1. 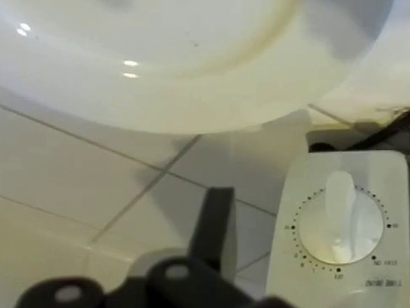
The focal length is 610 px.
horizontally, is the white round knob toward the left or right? right
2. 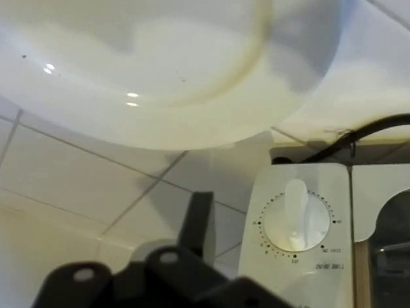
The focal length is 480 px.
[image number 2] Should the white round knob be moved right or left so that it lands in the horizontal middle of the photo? left
